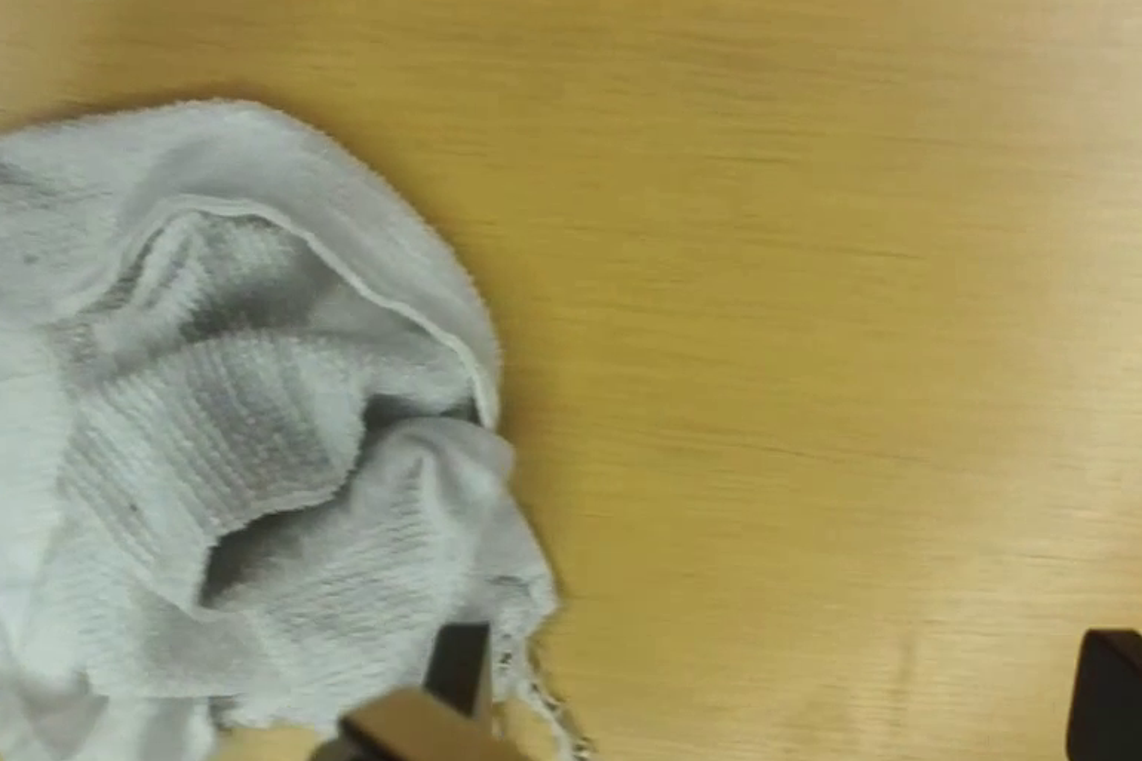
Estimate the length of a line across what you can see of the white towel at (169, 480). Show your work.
Physical size ≈ 24.2 cm
Opposite edges: (85, 121), (226, 723)
Size in pixels = √((226 - 85)² + (723 - 121)²) = 618 px
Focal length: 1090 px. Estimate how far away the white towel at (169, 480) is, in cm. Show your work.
Distance from the camera = focal length × physical size / size in pixels = 1090 × 24.2 / 618 = 42.7 cm
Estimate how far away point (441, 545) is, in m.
0.410
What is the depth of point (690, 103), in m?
0.370
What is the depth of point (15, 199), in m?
0.408
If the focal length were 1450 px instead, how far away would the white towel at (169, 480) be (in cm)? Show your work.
Distance from the camera = focal length × physical size / size in pixels = 1450 × 24.2 / 618 = 56.8 cm
